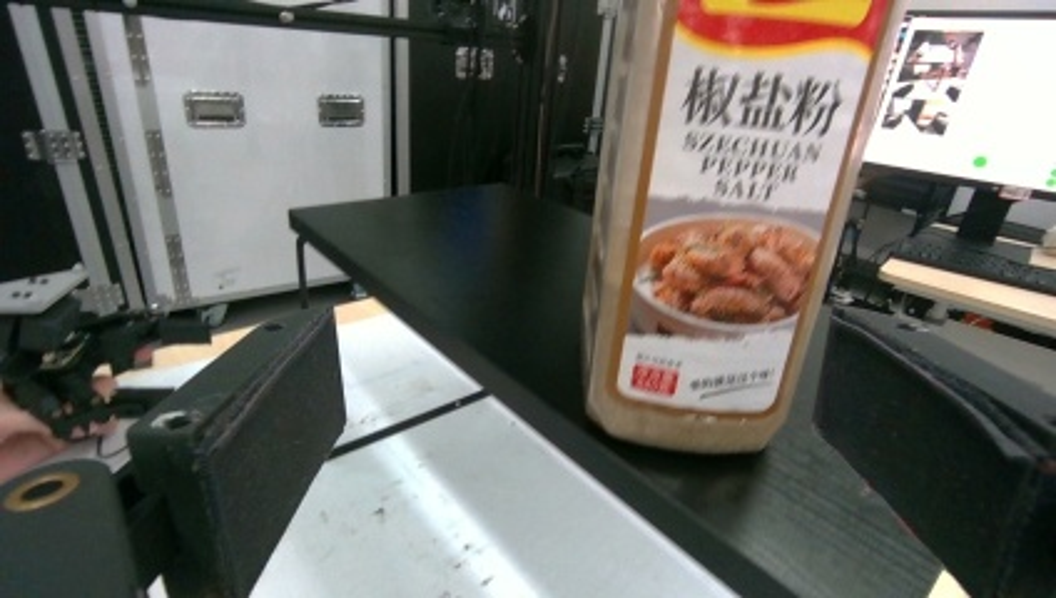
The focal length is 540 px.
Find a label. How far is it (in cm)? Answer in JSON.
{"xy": [760, 83], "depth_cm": 14.1}
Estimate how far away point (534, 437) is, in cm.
51.2
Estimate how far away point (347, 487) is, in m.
0.438
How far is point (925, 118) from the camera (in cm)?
124.9
